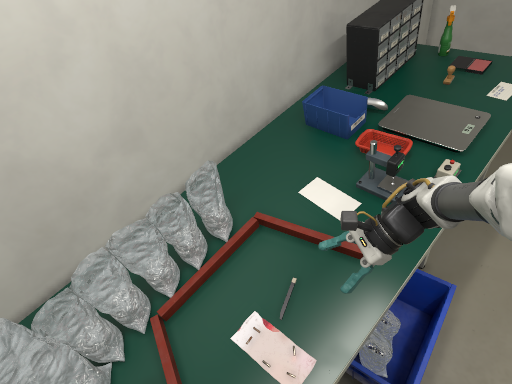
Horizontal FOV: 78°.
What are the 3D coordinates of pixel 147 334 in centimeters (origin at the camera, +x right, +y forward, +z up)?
(-32.5, 95.2, -42.7)

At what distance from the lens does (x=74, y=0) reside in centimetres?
83.6

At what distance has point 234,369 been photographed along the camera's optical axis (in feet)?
2.741

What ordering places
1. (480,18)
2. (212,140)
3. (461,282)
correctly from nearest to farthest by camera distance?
(212,140) → (461,282) → (480,18)

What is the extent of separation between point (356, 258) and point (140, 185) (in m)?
0.819

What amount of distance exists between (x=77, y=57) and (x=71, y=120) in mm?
181

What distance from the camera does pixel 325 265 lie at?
0.982 metres

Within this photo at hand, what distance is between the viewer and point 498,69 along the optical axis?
57.70 inches

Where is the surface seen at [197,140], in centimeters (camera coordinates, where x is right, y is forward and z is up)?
(-24.2, 131.5, 21.3)

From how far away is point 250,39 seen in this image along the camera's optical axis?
1.292 meters

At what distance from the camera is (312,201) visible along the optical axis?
1.166 m

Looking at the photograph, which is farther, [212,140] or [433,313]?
[433,313]

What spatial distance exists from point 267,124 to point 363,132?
0.488m

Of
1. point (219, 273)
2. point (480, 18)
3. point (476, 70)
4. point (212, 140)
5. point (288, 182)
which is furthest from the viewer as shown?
point (480, 18)

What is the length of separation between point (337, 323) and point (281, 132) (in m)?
0.898

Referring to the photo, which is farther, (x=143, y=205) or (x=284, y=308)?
(x=143, y=205)

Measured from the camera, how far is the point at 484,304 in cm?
150.7

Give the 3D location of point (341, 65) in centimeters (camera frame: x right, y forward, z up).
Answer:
(49.1, 182.3, 72.6)

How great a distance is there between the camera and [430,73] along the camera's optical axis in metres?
1.557

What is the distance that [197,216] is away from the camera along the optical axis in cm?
123.6

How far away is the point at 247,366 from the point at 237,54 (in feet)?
3.626

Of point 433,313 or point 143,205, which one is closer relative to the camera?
point 143,205

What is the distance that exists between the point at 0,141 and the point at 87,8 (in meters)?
0.428
